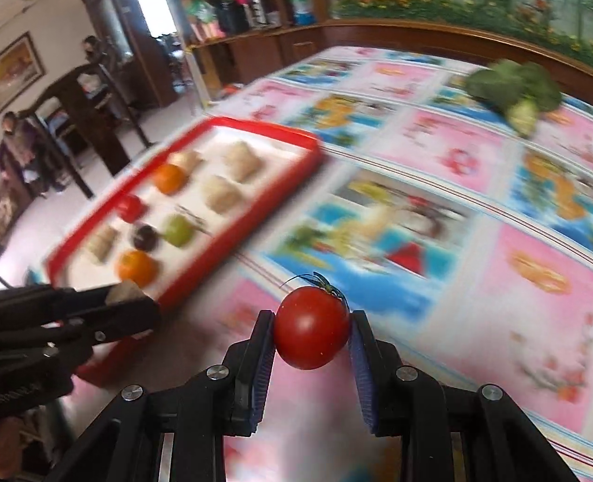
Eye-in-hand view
Check whether the distance from the camera to pixel column 252, row 45 is below 57 centimetres.
=> No.
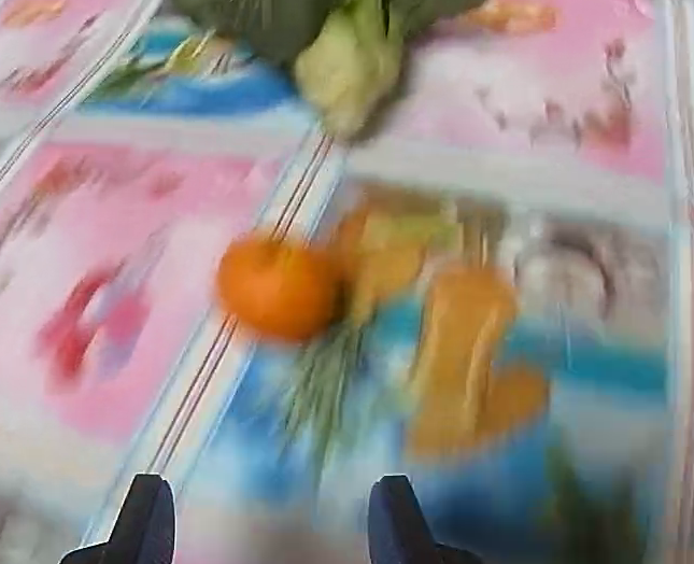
Check whether the distance from the camera to pixel column 384, row 292 is below 40 centimetres.
=> Yes.
